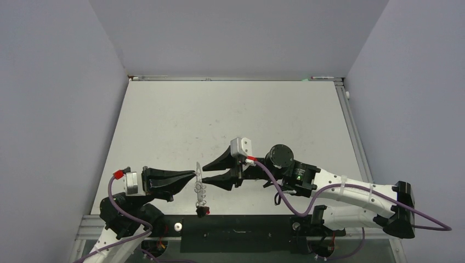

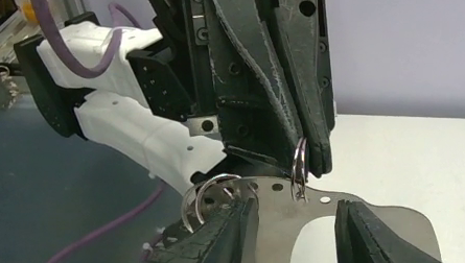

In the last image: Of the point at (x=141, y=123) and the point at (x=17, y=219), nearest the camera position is the point at (x=141, y=123).
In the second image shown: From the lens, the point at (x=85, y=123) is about 53 cm away.
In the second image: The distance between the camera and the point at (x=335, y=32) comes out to 64 cm.
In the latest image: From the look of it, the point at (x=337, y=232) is 14 cm from the camera.
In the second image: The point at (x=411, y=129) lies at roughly 67 cm from the camera.
